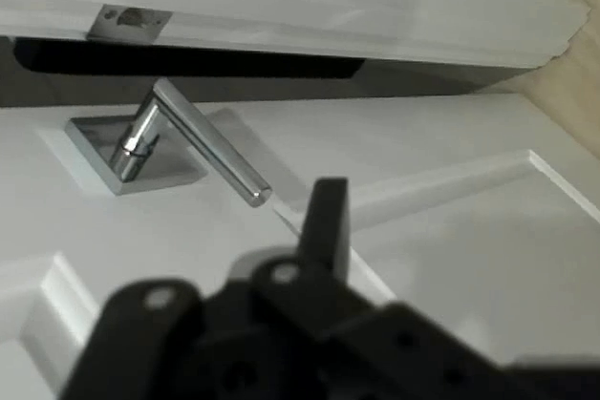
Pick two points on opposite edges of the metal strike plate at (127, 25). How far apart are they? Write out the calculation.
Real size ≈ 5.0 cm
Edge pixels: (93, 21), (163, 29)
Size in pixels = √((163 - 93)² + (29 - 21)²) = 70 px
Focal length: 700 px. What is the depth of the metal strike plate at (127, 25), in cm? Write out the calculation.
Depth = focal length × real size / size in pixels = 700 × 5.0 / 70 = 50.0 cm
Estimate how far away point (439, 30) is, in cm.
84.3
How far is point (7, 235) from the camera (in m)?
0.405
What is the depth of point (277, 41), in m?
0.642
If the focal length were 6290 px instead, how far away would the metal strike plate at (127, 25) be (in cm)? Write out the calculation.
Depth = focal length × real size / size in pixels = 6290 × 5.0 / 70 = 449.3 cm
